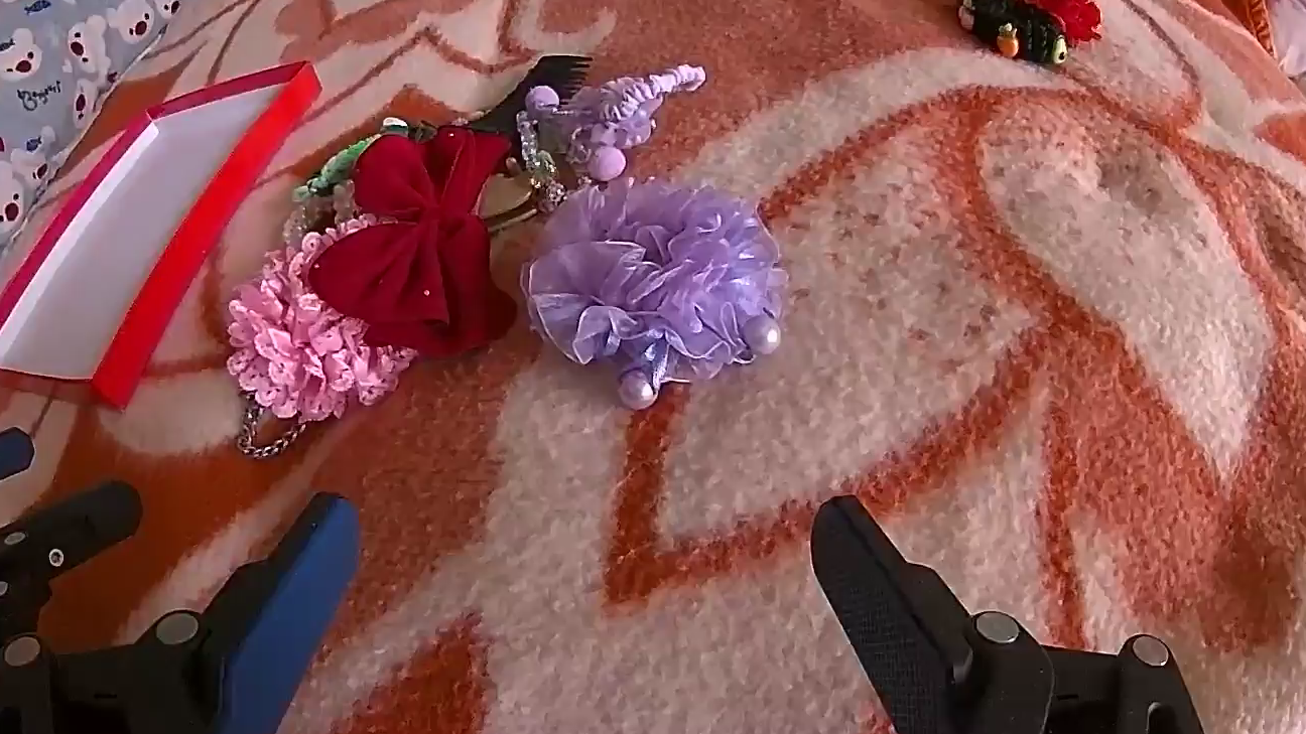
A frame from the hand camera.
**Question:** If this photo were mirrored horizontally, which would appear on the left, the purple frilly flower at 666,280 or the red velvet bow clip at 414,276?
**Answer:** The purple frilly flower

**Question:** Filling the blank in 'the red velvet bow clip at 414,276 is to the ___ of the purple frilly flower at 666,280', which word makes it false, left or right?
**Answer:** Right

